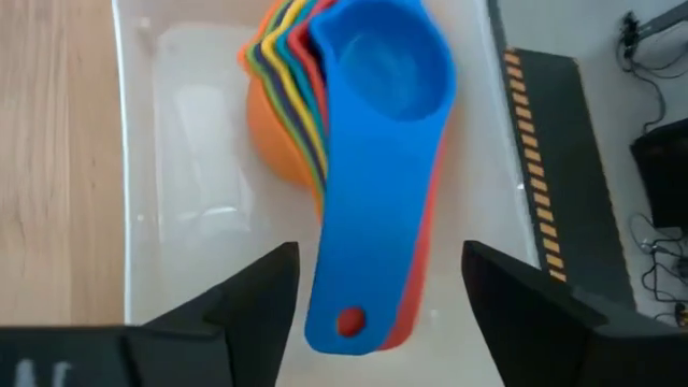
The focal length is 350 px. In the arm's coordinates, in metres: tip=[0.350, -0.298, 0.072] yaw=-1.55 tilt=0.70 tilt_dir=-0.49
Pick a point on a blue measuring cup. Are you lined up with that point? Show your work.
Blue measuring cup: pixel (388, 65)
Going straight down, the gripper lands at: (377, 256)
Error right in the picture ≈ 0.002 m
Error up in the picture ≈ 0.064 m
Picture right, in the arm's axes = (cos(yaw), sin(yaw)) = (cos(-1.55), sin(-1.55)) = (0.021, -1.000)
Picture up, in the arm's axes = (-sin(yaw), cos(yaw)) = (1.000, 0.021)
Move = error right × picture right + error up × picture up = 0.002 × (0.021, -1.000) + 0.064 × (1.000, 0.021) = (0.064, -0.001) m
Goal = tip + move = (0.350, -0.298) + (0.064, -0.001) = (0.414, -0.299) m
Distance to move = √(0.064² + (-0.001)²) = 0.064 m
Lined up (within 0.02 m)? 0.064 ≥ 0.02, so no
